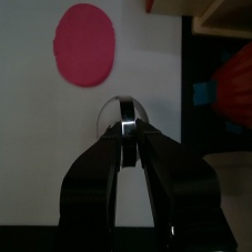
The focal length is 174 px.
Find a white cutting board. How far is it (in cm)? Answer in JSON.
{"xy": [22, 134], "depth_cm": 23.7}
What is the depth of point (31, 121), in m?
0.24
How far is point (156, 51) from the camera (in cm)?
25.0
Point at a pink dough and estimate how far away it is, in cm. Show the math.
Pixel: (87, 44)
Opposite edges: (53, 45), (115, 45)
Size in the image = 115 - 53 = 62 px
Actual size: about 8.5 cm
Depth = focal length * actual size / size in the image = 174 * 8.5 / 62 = 23.9 cm
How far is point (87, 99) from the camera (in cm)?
24.3
